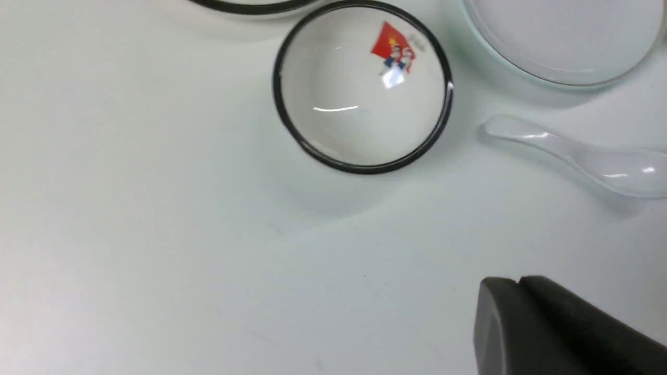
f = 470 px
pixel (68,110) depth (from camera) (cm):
32.2
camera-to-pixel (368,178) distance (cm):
34.5
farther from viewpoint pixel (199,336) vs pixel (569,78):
pixel (569,78)
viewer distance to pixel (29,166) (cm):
31.0
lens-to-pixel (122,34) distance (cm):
34.0
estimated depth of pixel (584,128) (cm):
38.3
